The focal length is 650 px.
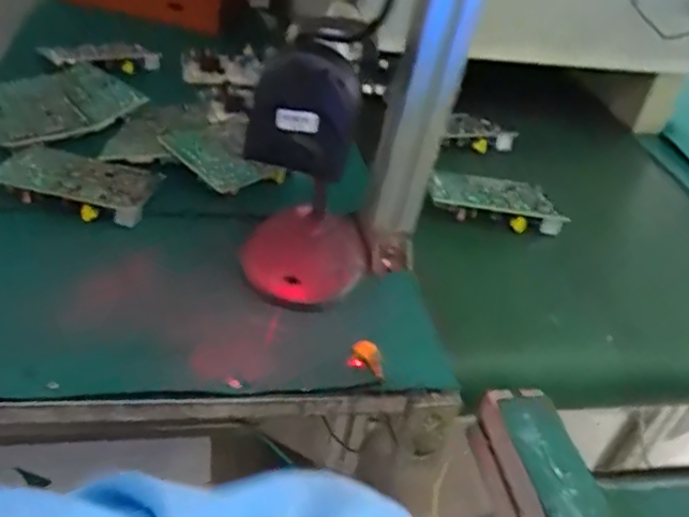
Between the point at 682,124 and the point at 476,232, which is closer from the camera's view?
the point at 476,232

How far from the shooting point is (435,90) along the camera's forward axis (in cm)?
51.9

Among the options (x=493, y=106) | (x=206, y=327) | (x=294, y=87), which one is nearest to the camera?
(x=294, y=87)

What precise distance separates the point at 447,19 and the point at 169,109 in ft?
1.220

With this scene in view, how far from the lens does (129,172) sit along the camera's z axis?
63.9 centimetres

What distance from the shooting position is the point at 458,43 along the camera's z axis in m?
0.503

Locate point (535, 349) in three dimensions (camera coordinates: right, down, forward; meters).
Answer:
(0.160, 0.076, 0.560)

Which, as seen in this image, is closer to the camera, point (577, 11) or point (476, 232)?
point (476, 232)

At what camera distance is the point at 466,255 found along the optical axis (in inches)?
27.07

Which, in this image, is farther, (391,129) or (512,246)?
(512,246)

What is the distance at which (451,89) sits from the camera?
0.528m

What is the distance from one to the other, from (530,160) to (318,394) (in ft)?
1.581

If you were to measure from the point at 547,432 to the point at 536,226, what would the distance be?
28.3cm

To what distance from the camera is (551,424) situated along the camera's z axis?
1.470ft

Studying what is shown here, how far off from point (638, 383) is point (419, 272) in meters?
0.228

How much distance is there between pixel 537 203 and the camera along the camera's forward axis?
27.76 inches

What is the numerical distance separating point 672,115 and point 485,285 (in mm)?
451

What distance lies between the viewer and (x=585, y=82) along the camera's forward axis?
35.02 inches

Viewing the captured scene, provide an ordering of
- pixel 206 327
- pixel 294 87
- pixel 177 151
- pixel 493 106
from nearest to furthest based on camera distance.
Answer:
1. pixel 294 87
2. pixel 206 327
3. pixel 177 151
4. pixel 493 106

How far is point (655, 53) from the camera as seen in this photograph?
2.818 ft

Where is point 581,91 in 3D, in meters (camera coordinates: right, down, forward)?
(0.317, -0.224, 0.895)

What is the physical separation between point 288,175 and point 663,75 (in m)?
0.542

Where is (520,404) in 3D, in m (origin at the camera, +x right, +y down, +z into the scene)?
(0.121, 0.101, 0.459)
